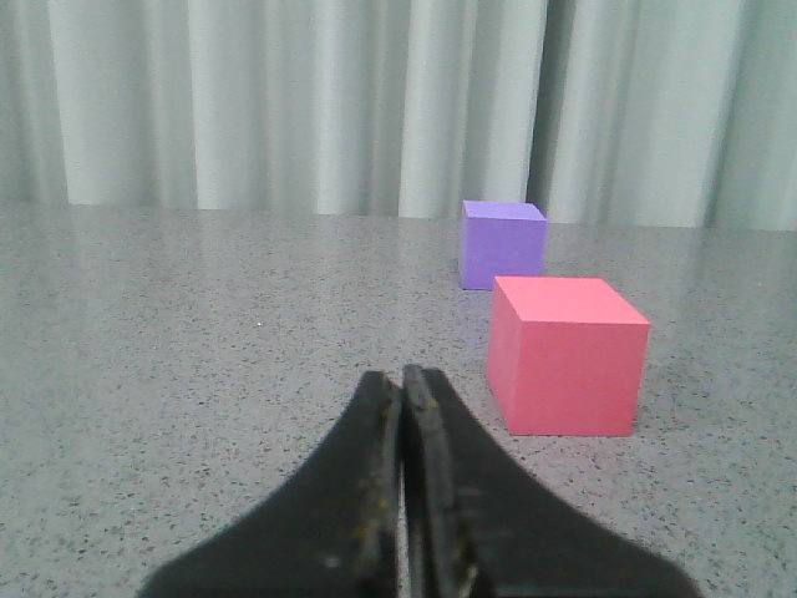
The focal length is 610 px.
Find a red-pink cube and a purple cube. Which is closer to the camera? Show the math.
Red-pink cube: at (567, 355), depth ≈ 28.6 cm
Purple cube: at (501, 244), depth ≈ 47.6 cm
Compare the depths: 28.6 < 47.6
Closer: red-pink cube
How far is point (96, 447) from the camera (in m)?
0.276
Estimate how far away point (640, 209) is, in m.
0.745
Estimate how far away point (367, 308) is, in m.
0.442
